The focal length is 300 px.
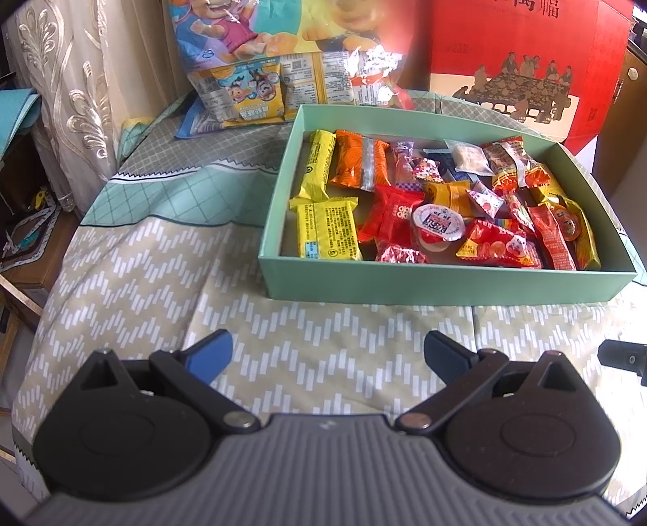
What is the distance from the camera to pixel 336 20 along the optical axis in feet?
1.061

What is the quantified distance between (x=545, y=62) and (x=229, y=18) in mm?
545

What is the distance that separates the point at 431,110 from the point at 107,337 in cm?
56.2

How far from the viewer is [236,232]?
28.3 centimetres

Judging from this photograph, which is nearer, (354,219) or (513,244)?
(513,244)

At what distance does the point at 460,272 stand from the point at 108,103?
1.867ft

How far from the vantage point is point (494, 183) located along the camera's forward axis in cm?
30.7

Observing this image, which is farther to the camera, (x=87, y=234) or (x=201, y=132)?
(x=201, y=132)

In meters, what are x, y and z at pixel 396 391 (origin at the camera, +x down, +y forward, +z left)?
(0.096, 0.201, -0.052)

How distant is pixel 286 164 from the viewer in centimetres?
27.8

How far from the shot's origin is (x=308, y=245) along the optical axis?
0.820ft

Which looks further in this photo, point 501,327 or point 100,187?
point 100,187

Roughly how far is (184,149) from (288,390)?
1.192 feet

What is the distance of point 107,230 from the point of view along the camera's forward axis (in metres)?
0.302

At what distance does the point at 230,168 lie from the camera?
337mm

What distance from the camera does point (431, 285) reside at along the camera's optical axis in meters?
0.214

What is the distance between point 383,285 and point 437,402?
151 millimetres

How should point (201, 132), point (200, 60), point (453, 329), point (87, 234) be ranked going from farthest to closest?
point (201, 132) → point (200, 60) → point (87, 234) → point (453, 329)

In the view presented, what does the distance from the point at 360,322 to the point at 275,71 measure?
1.130ft

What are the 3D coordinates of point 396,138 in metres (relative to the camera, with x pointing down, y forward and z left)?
(-0.160, 0.366, -0.093)

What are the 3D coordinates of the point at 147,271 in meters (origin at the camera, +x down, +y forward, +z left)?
(0.012, 0.261, 0.176)

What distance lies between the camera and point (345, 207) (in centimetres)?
27.6

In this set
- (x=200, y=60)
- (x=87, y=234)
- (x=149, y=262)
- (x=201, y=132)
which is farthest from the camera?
(x=201, y=132)
